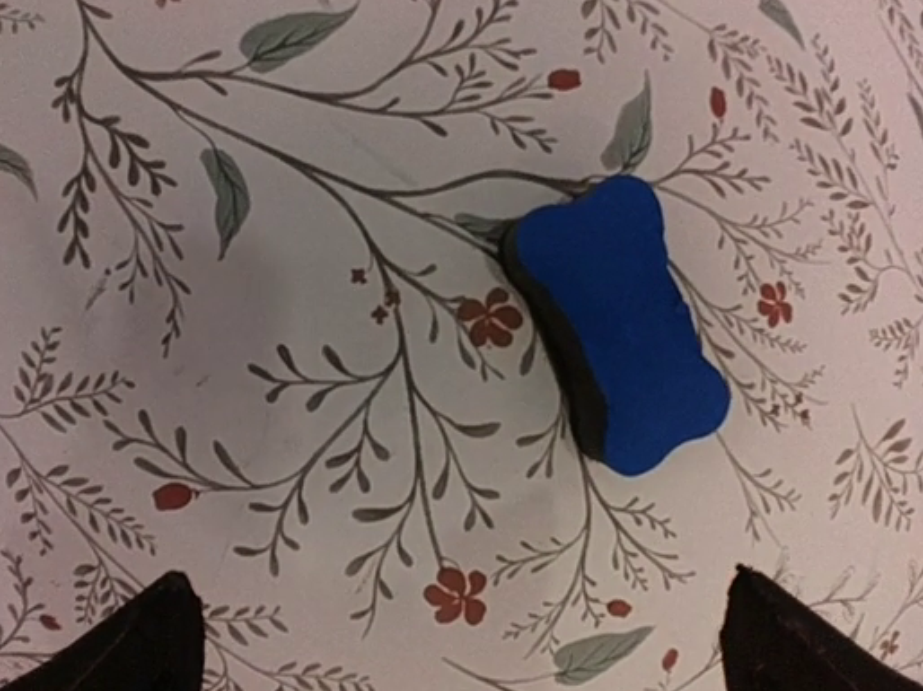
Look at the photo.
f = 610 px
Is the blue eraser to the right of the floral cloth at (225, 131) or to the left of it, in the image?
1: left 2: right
2
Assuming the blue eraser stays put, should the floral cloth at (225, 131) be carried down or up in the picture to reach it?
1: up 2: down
2
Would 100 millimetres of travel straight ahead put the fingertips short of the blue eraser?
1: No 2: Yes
1
